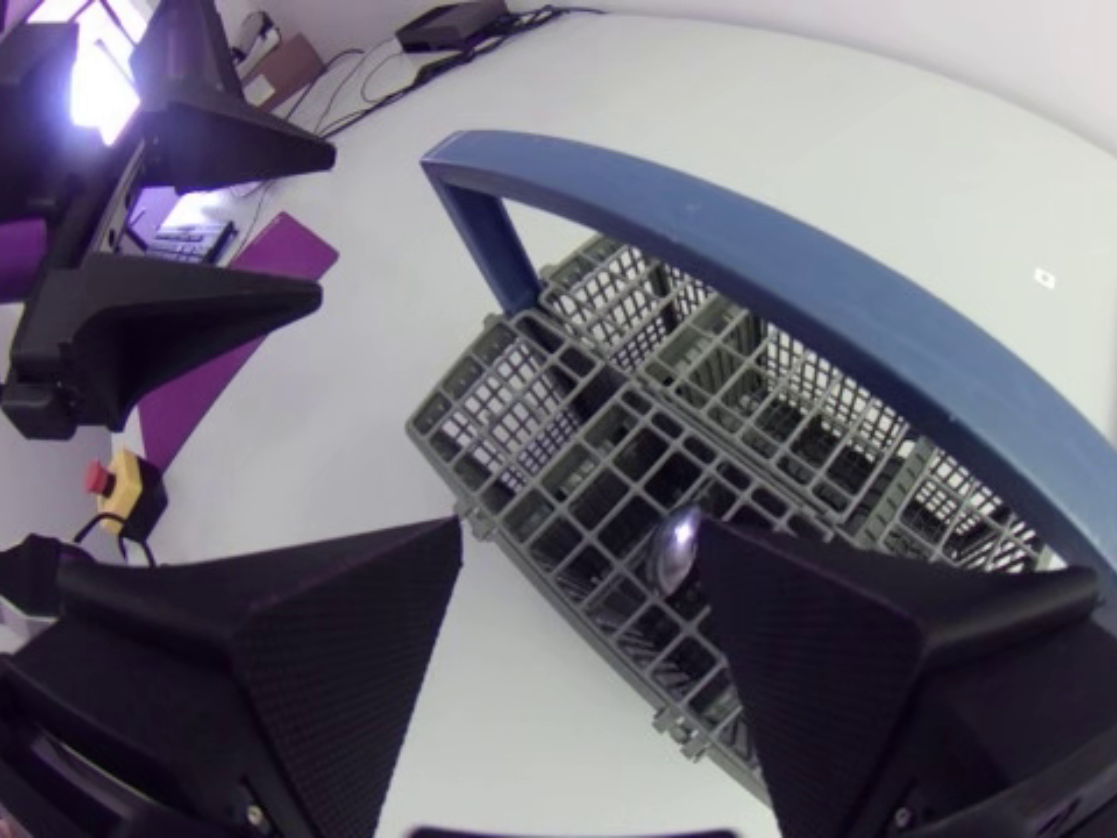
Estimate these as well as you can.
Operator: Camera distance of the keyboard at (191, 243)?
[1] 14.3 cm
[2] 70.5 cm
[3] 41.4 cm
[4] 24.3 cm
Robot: 2
